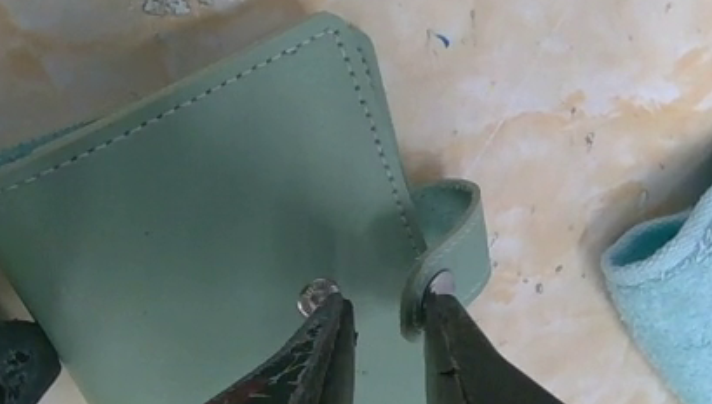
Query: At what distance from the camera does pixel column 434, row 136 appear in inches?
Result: 6.8 inches.
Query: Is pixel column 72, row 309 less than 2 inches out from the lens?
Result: No.
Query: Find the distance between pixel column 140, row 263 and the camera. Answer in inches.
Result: 5.5 inches.
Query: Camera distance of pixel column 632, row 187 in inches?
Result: 8.1 inches.
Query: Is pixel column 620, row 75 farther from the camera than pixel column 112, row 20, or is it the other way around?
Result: Pixel column 620, row 75.
